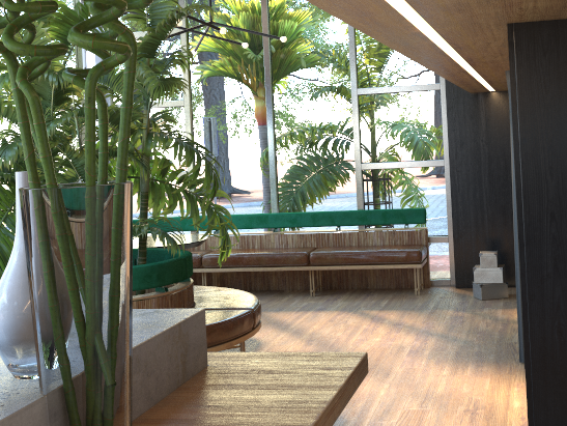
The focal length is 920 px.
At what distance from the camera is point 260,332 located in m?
8.03

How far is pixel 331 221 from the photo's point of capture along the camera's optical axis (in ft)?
32.7

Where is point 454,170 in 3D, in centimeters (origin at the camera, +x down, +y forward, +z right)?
(-44, 952, 178)

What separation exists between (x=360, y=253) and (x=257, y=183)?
5.24ft

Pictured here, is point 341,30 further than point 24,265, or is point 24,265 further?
point 341,30

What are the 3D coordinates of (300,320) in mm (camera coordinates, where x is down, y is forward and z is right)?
(966, 8420, 155)

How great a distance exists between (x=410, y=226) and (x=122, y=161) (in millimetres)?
8397

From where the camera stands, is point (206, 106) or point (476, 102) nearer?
point (476, 102)

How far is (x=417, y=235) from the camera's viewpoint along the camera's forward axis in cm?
974

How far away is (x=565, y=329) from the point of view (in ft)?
11.2

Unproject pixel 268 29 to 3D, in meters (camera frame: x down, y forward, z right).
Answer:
(-2.04, 10.12, -0.17)

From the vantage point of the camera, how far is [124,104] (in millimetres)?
1690

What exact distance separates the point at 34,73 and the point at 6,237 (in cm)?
463

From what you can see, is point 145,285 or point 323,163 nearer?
point 145,285

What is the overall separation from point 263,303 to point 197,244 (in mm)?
1226

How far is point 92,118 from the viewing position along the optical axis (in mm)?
1585

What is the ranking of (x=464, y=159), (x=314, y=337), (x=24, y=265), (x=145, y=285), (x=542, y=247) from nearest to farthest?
(x=24, y=265), (x=542, y=247), (x=145, y=285), (x=314, y=337), (x=464, y=159)

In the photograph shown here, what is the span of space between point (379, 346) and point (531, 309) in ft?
12.5

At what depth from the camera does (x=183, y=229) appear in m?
10.4

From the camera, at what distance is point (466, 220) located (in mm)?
9538

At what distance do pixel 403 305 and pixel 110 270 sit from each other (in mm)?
7414

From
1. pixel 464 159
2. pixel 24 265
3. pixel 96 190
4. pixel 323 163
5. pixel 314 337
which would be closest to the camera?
pixel 96 190

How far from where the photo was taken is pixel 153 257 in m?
7.25
